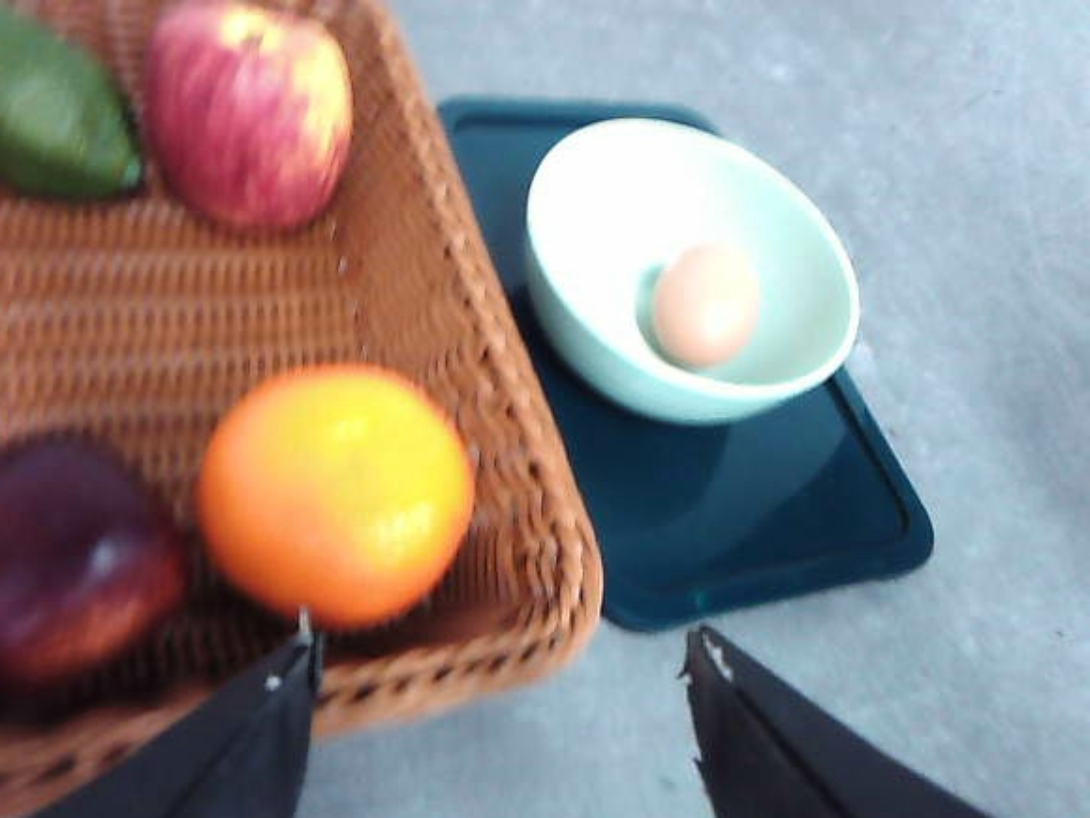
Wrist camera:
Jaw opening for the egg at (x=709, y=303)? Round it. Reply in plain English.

It's about 4 centimetres across.

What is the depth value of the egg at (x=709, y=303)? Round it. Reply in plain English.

About 35 centimetres.

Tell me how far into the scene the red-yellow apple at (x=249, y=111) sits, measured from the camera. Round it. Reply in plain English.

It's roughly 28 centimetres from the lens.

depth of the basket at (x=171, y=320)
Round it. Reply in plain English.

Its depth is about 30 centimetres.

